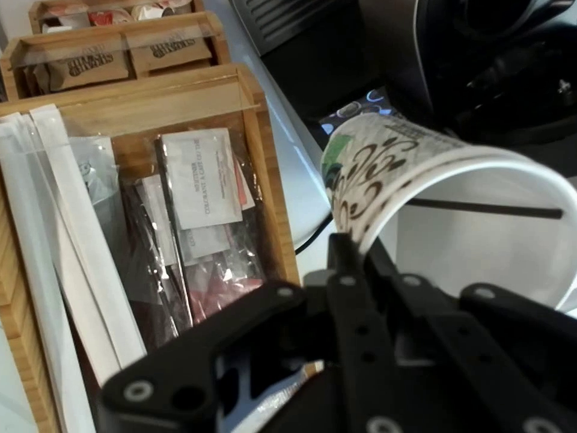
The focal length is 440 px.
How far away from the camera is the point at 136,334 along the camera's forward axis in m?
0.26

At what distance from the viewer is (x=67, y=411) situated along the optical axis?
0.833ft

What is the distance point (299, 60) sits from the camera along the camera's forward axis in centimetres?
48.4

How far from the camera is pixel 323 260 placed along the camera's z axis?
0.81 meters

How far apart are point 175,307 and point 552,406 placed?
23.4 cm

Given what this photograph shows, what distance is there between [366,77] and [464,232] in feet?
0.79

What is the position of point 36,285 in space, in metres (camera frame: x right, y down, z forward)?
(-0.149, 0.041, 0.255)

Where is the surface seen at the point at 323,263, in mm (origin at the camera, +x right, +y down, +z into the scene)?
(64, 86, 817)

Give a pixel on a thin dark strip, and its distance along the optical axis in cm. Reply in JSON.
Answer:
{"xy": [485, 208], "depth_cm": 19.5}

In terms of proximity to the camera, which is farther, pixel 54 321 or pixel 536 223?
pixel 54 321

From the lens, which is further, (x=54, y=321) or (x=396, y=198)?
(x=54, y=321)

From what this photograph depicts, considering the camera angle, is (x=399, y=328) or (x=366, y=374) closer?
(x=366, y=374)

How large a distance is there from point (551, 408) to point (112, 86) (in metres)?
0.27

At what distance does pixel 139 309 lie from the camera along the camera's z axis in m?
0.29

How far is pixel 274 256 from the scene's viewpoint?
0.28 metres

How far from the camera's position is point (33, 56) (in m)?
0.34

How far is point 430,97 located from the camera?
317 mm

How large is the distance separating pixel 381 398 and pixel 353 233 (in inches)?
3.66
